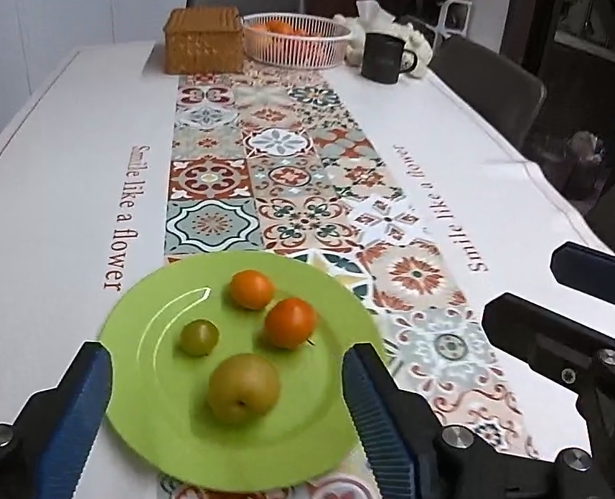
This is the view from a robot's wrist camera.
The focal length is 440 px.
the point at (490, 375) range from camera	0.356 metres
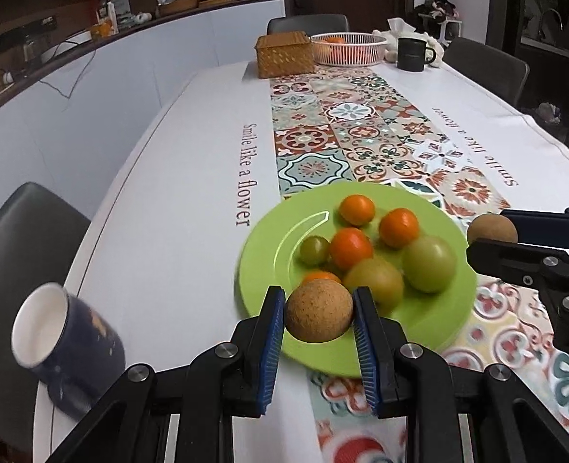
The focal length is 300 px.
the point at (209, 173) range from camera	0.430 metres
